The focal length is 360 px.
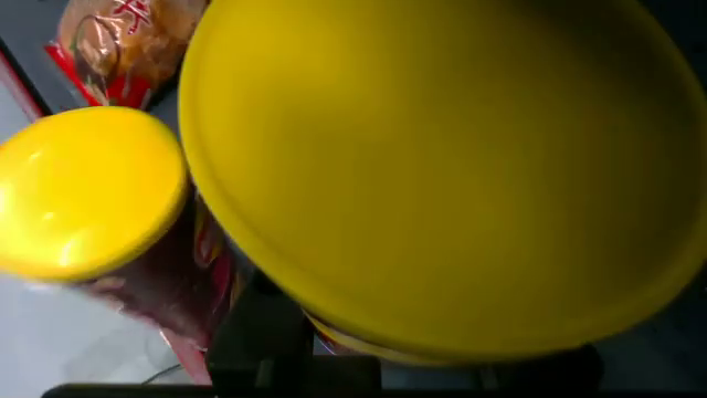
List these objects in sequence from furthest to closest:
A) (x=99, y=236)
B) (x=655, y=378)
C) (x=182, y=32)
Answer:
1. (x=182, y=32)
2. (x=655, y=378)
3. (x=99, y=236)

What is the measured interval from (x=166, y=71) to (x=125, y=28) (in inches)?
2.07

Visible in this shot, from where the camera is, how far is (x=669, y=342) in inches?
12.26

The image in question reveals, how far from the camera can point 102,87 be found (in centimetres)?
36.4

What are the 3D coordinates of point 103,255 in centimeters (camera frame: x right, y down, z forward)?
(-7.4, 1.7, 10.8)

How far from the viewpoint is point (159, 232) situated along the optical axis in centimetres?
11.4

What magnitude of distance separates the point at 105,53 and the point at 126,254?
338mm

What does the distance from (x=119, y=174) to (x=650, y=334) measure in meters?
0.415

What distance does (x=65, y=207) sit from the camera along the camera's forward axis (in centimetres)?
11.5

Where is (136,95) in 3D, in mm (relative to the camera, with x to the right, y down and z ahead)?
(-228, -111, 383)

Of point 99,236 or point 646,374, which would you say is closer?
point 99,236

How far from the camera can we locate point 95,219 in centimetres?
11.4

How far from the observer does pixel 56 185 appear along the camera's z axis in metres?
0.119

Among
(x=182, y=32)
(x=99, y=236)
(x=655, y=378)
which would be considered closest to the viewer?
(x=99, y=236)

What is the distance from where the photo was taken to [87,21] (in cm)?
35.5

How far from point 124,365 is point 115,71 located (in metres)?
0.997

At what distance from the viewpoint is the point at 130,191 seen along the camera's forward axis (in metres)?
0.118

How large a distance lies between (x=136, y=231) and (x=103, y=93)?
1.105 feet

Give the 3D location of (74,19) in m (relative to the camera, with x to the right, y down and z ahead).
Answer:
(-0.281, -0.184, 0.368)

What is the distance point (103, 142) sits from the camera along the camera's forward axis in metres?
0.127

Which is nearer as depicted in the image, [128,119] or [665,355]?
[128,119]
